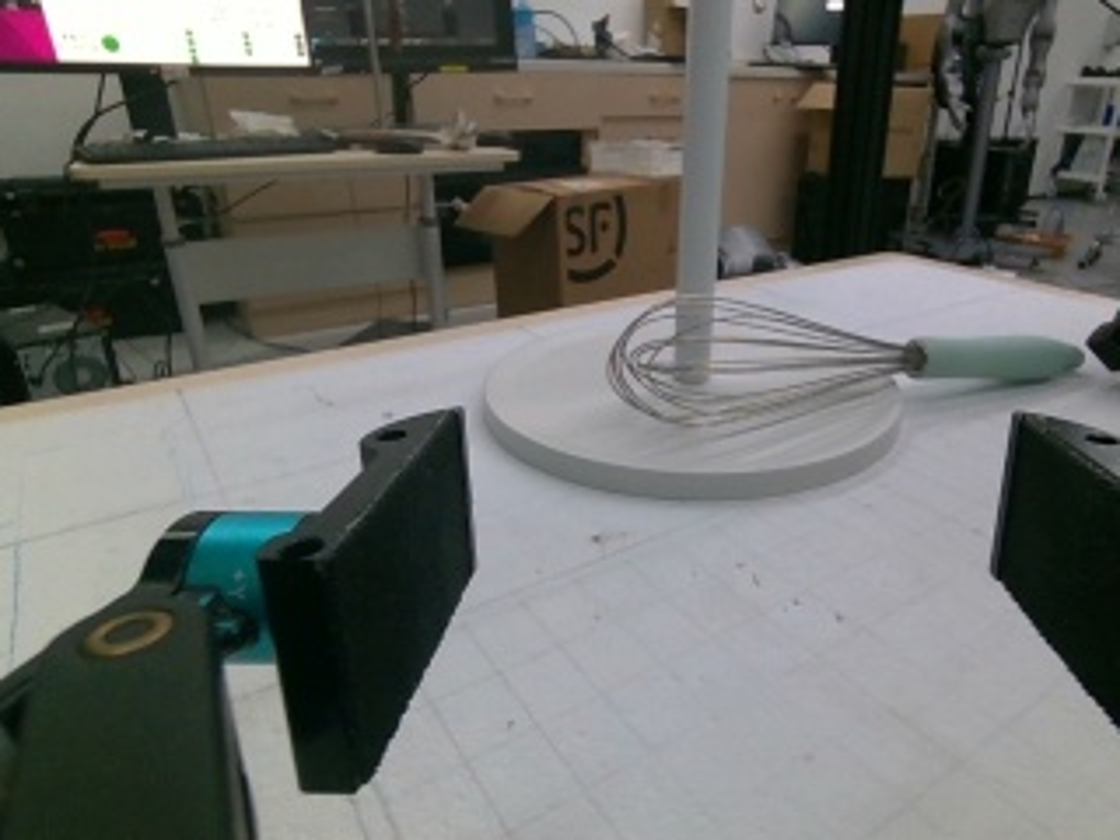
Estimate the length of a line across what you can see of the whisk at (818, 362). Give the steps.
Real span ≈ 26.6 cm
Endpoints: (610, 362), (1079, 362)
Span in pixels = 1079 - 610 = 469 px
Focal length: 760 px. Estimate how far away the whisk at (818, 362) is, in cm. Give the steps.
Distance = focal length * real span / span in pixels = 760 * 26.6 / 469 = 43.1 cm
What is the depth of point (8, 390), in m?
1.397
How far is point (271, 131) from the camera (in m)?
1.689
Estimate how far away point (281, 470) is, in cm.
31.8
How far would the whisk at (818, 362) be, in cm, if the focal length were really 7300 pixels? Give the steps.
Distance = focal length * real span / span in pixels = 7300 * 26.6 / 469 = 414.0 cm
